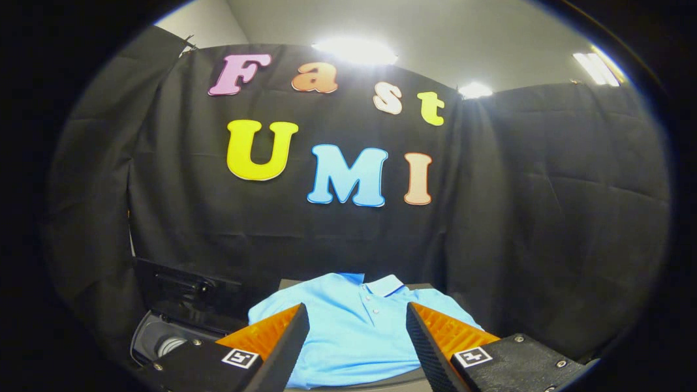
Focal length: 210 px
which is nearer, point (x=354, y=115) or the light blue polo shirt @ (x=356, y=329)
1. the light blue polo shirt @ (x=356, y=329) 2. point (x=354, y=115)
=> 1. the light blue polo shirt @ (x=356, y=329)
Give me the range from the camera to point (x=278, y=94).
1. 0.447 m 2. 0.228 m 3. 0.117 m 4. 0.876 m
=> 4. 0.876 m
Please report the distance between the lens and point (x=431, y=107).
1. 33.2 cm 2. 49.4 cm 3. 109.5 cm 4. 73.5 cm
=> 3. 109.5 cm
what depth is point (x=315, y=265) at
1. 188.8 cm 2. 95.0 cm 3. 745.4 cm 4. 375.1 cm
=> 2. 95.0 cm
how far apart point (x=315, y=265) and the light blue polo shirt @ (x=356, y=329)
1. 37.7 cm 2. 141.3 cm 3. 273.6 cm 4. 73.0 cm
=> 4. 73.0 cm
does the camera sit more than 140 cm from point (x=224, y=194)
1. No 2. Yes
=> 1. No
